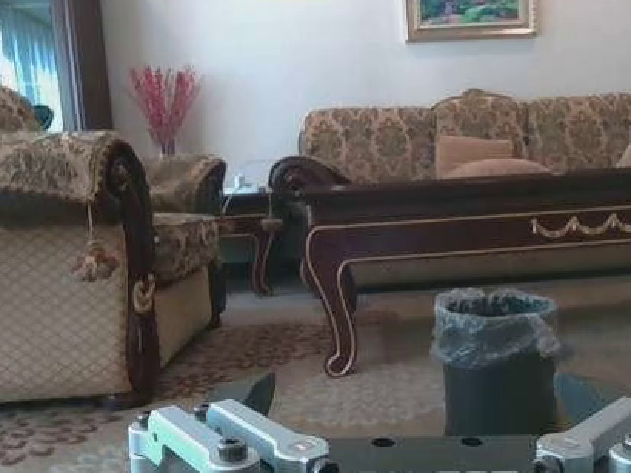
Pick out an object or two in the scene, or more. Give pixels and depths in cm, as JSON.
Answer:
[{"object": "table", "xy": [582, 199], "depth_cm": 157.9}, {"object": "bin", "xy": [497, 359], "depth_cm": 105.0}]

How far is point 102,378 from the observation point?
1.506 meters

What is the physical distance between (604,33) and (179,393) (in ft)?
11.045

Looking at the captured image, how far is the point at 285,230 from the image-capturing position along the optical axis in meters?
3.309

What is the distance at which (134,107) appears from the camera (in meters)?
3.835

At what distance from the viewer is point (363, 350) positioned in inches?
74.55

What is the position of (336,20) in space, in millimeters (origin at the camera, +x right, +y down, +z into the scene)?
(132, -1312, 3722)

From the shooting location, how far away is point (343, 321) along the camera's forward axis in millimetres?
1647

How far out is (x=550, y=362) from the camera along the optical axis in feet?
3.502

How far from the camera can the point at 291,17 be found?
12.264 feet

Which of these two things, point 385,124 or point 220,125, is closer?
point 385,124

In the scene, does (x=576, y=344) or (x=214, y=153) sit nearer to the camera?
(x=576, y=344)

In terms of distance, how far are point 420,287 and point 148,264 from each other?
5.144 ft

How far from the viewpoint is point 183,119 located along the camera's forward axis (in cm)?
382.1

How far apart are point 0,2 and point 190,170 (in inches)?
77.48

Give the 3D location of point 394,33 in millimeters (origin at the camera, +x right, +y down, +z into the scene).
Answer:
(489, -1244, 3704)

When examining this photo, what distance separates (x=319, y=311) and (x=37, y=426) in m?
1.260
